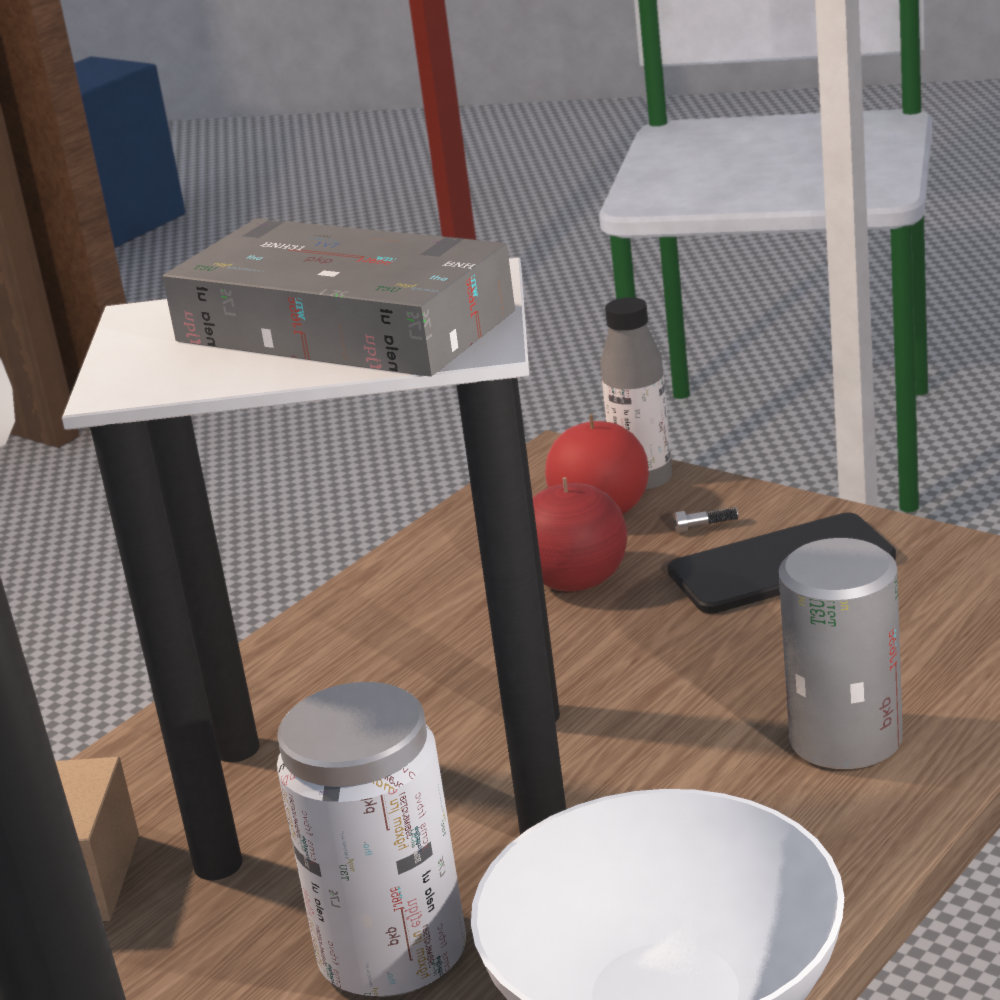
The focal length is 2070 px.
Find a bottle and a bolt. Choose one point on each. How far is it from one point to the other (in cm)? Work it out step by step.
Bottle: at (636, 383), depth ≈ 149.2 cm
Bolt: at (703, 518), depth ≈ 146.2 cm
Offset across the image ≈ 10.7 cm
Depth offset = 149.2 − 146.2 = 3.0 cm
Straight-line distance = √(offset across the image² + depth offset²) = √(10.7² + 3.0²) = 11.1 cm
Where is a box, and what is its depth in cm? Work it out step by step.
Position in the image: (342, 295)
Edge pixels: (163, 279), (510, 313)
Span in the image = √((510 − 163)² + (313 − 279)²) = 349 px
Real span ≈ 18.4 cm
Distance from the camera = focal length × real span ÷ span in the image = 2070 × 18.4 ÷ 349 = 109.1 cm
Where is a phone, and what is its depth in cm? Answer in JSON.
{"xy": [758, 562], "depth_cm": 140.3}
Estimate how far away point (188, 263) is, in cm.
110.1
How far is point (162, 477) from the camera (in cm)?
119.0
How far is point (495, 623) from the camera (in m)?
1.108
